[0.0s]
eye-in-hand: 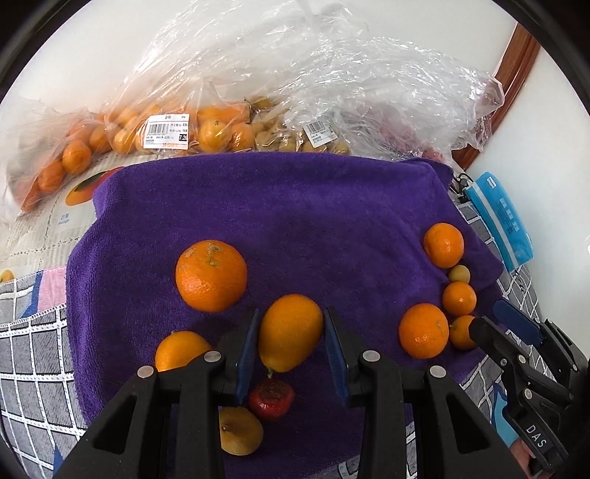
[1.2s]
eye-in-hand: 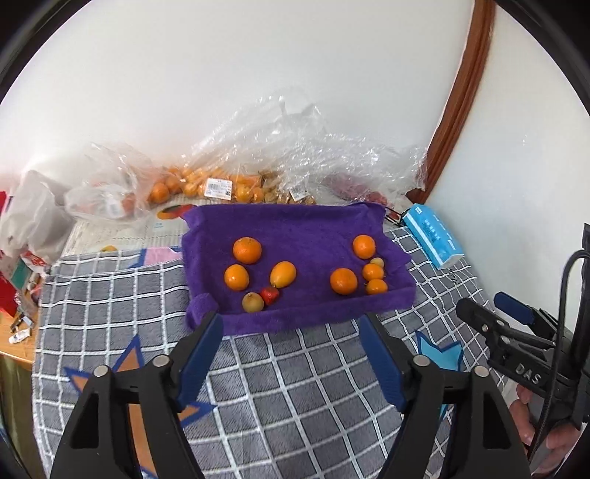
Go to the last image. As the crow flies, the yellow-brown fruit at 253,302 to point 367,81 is 53.1 cm.
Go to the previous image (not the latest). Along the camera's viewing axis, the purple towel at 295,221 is 17.6 cm out.
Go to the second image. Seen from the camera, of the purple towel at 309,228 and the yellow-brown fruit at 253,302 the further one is the purple towel.
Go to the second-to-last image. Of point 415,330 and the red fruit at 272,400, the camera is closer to the red fruit at 272,400.
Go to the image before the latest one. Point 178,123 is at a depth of 17.0 cm.
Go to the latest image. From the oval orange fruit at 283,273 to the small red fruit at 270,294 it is 3.6 cm.
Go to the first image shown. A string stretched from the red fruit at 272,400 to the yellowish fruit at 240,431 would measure 2.3 cm.
